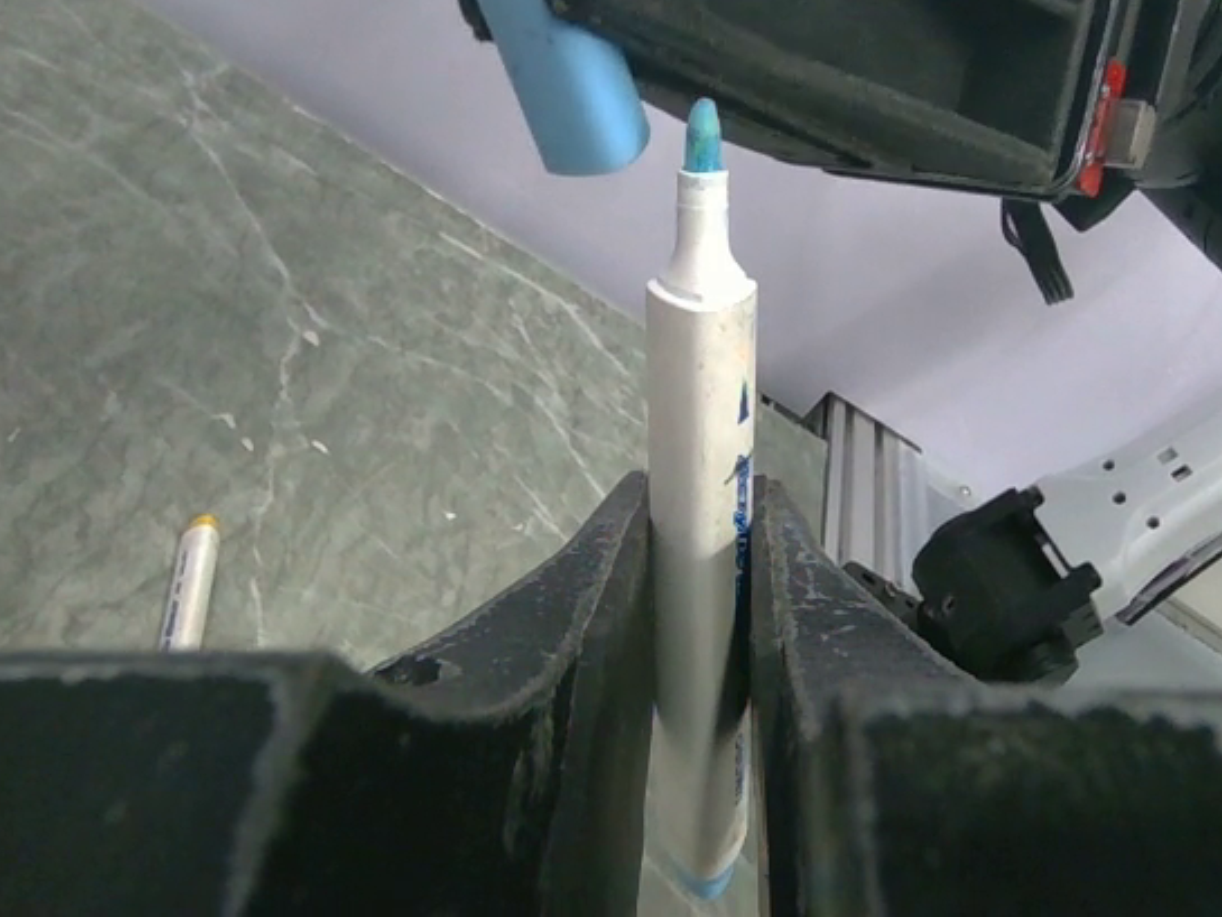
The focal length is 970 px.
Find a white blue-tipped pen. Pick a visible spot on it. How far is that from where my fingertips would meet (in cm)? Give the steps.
Where the fingertips would meet: pixel (711, 499), depth ≈ 14.9 cm
White blue-tipped pen: pixel (702, 402), depth ≈ 10.7 cm
Ahead = object depth - fingertip depth = 10.7 - 14.9 = -4.2 cm
Right of the fingertips ≈ 0.1 cm
Down from the fingertips ≈ -1.6 cm
Distance = √(ahead² + right² + down²) = √((-4.2)² + 0.1² + (-1.6)²) = 4.5 cm
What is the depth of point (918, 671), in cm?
7.5
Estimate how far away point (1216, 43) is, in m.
0.195
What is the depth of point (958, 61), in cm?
13.4
